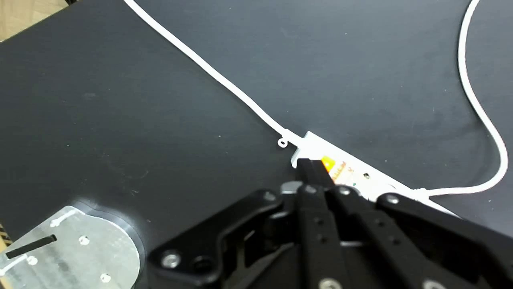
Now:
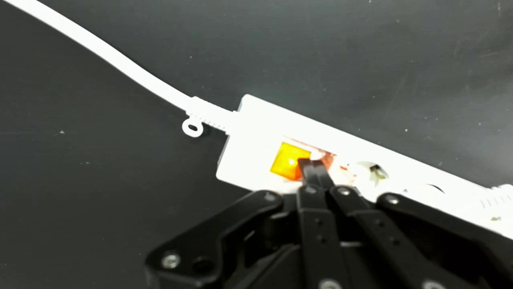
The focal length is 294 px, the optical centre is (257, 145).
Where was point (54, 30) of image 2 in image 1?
[231, 91]
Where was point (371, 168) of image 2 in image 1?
[363, 174]
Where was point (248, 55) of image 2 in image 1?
[314, 113]
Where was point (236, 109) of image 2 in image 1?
[304, 137]
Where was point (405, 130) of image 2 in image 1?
[385, 160]
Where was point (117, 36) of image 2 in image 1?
[257, 97]
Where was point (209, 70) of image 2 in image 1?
[294, 117]
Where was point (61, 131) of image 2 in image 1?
[220, 135]
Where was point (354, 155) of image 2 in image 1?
[357, 165]
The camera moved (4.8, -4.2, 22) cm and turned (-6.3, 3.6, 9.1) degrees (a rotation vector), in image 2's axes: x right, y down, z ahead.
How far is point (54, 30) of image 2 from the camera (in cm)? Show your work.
In image 1: (231, 91)
Lens distortion: small
Without the rotation = (231, 91) rotated by (6.3, -3.6, -9.1) degrees = (200, 63)
Parallax in x = 200 − 54 = 146 px
Pixels from centre = 200 − 257 = -57 px
Depth = (focal length × move right − pixels from centre × move ahead) / parallax = (294 × 4.8 − (-57) × 22) / 146 = (1411.2 − (-1254)) / 146 = 2665.2 / 146 = 18.3 cm
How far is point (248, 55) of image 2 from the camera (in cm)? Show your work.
In image 1: (314, 113)
Lens distortion: small
Without the rotation = (314, 113) rotated by (6.3, -3.6, -9.1) degrees = (288, 73)
Parallax in x = 288 − 248 = 40 px
Pixels from centre = 288 − 257 = 31 px
Depth = (focal length × move right − pixels from centre × move ahead) / parallax = (294 × 4.8 − 31 × 22) / 40 = (1411.2 − 682) / 40 = 729.2 / 40 = 18.2 cm
